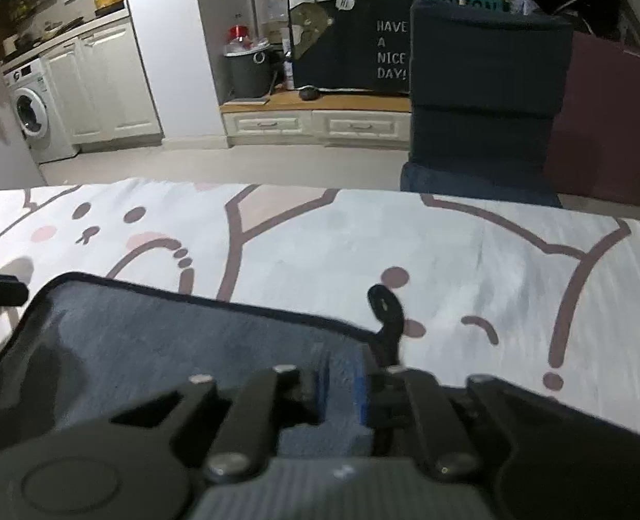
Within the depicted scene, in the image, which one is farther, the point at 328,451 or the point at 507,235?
the point at 507,235

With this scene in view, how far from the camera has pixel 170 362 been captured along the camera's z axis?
0.22 m

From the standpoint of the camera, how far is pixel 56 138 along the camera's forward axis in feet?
7.42

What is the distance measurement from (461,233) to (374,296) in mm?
95

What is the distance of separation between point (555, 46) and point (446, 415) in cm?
90.2

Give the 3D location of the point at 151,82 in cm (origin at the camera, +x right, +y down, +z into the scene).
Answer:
(-96.3, -99.5, 185.6)

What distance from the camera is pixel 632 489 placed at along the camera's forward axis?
0.119ft

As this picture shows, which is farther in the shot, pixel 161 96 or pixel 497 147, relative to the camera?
pixel 161 96

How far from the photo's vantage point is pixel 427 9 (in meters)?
0.66

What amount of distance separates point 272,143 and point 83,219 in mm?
1723

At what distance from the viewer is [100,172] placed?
2.11 m

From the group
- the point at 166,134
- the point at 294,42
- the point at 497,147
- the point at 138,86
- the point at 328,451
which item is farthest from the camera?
the point at 166,134

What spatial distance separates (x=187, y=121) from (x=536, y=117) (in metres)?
1.82

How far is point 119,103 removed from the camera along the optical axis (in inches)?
79.60

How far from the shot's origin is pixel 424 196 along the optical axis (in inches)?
12.83

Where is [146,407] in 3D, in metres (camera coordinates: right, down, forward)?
(-0.039, 0.032, 0.075)

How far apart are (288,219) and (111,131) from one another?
2453mm

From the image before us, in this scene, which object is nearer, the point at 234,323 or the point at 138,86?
the point at 234,323

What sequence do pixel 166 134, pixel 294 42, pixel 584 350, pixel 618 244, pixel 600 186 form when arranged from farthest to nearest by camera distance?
pixel 166 134 → pixel 294 42 → pixel 600 186 → pixel 618 244 → pixel 584 350

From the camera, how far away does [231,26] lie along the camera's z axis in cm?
179.0

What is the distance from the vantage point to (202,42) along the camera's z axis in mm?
1637

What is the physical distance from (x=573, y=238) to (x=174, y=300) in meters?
0.32

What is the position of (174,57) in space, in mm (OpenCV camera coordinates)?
(-776, -1061, 1720)
